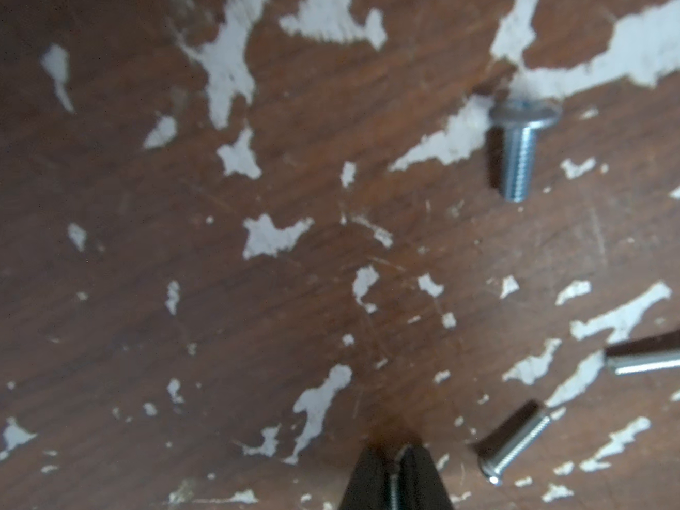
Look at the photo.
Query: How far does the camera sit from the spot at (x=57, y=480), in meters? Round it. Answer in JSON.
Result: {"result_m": 0.11}
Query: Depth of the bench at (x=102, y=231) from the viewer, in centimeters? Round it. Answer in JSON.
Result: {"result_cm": 8}
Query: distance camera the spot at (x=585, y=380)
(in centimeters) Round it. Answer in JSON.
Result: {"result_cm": 8}
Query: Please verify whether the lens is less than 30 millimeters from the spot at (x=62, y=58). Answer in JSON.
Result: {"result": false}
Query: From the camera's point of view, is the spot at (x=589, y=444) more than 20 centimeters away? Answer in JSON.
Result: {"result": false}
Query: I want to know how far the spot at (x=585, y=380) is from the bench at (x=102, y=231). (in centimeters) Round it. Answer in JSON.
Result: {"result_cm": 11}
